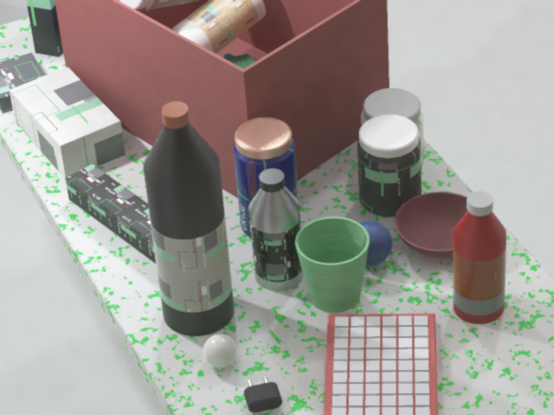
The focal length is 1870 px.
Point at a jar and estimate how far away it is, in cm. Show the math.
Pixel: (389, 163)
Endpoints: (389, 115), (389, 216)
Span in pixels = 216 - 115 = 101 px
Real span ≈ 13.0 cm
Depth = focal length · real span / span in pixels = 1870 · 13.0 / 101 = 240.7 cm
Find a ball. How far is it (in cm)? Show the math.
Pixel: (220, 350)
Endpoints: (208, 339), (231, 362)
Span in pixels = √((231 - 208)² + (362 - 339)²) = 33 px
Real span ≈ 3.9 cm
Depth = focal length · real span / span in pixels = 1870 · 3.9 / 33 = 221.0 cm
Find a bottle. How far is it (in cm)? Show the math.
Pixel: (189, 227)
Endpoints: (150, 222), (224, 215)
Span in pixels = √((224 - 150)² + (222 - 215)²) = 74 px
Real span ≈ 8.7 cm
Depth = focal length · real span / span in pixels = 1870 · 8.7 / 74 = 219.9 cm
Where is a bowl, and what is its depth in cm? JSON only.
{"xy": [430, 222], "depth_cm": 239.9}
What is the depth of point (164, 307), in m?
2.271
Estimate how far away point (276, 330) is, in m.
2.269
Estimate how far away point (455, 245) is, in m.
2.202
